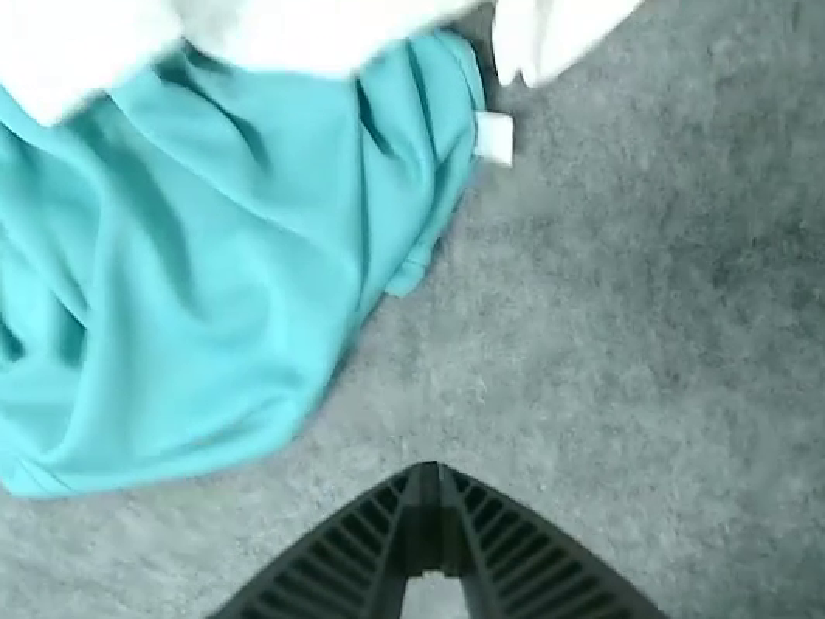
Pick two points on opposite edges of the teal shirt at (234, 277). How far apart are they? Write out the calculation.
Real span ≈ 12.4 cm
Edges: (222, 65), (246, 458)
Span in pixels = √((246 − 222)² + (458 − 65)²) = 394 px
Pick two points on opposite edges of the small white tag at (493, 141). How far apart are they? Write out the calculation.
Real span ≈ 1.4 cm
Edges: (493, 112), (493, 160)
Span in pixels = 160 − 112 = 48 px
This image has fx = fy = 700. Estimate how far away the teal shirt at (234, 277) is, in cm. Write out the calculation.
Distance from the camera = focal length × real span / span in pixels = 700 × 12.4 / 394 = 22.0 cm
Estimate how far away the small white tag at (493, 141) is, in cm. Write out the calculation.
Distance from the camera = focal length × real span / span in pixels = 700 × 1.4 / 48 = 20.4 cm
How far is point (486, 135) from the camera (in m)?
0.217
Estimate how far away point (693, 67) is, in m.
0.219
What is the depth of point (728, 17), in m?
0.217
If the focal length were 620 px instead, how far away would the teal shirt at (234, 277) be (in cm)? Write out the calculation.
Distance from the camera = focal length × real span / span in pixels = 620 × 12.4 / 394 = 19.5 cm
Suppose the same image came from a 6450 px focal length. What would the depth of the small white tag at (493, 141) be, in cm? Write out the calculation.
Distance from the camera = focal length × real span / span in pixels = 6450 × 1.4 / 48 = 188.1 cm
